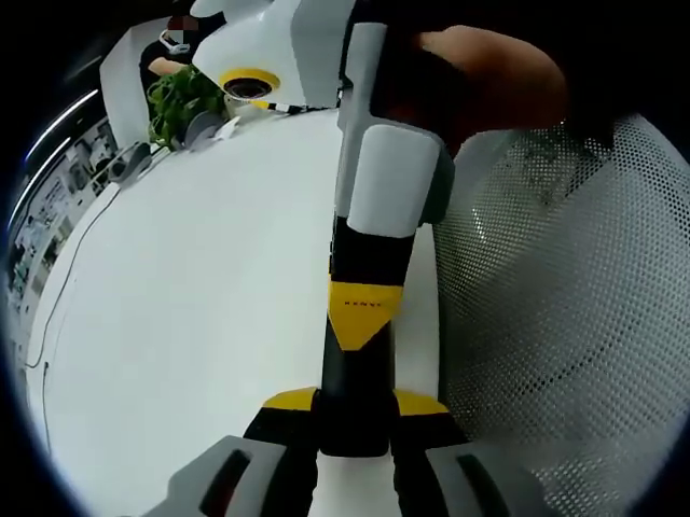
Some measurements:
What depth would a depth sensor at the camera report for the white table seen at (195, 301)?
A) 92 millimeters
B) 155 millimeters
B

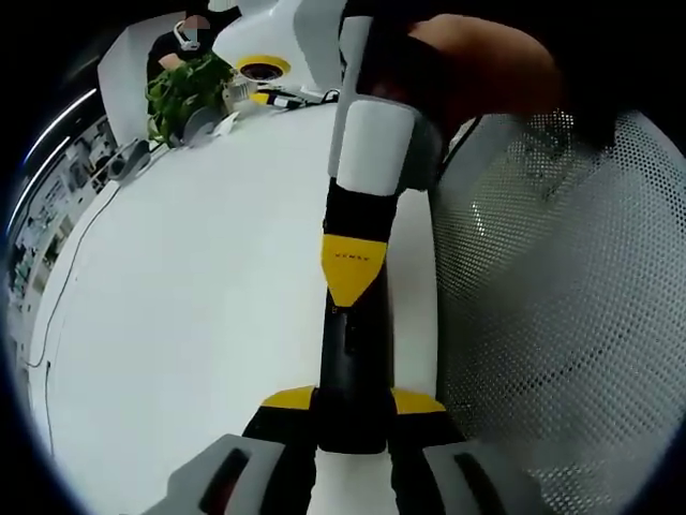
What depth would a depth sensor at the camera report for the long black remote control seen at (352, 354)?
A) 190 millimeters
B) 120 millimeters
B

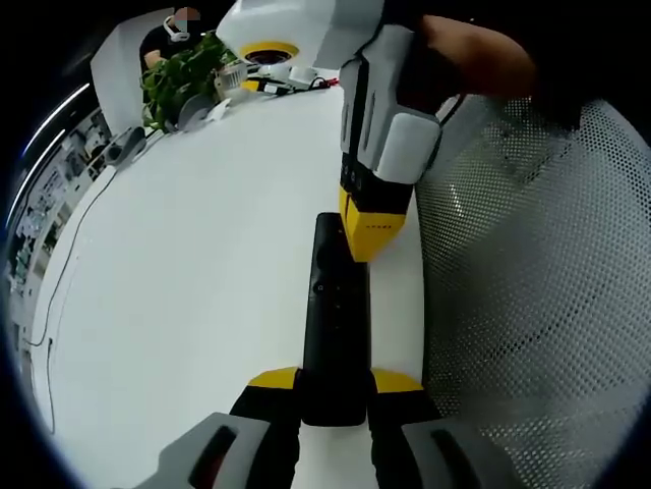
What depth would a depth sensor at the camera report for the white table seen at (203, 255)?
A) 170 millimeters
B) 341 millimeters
A

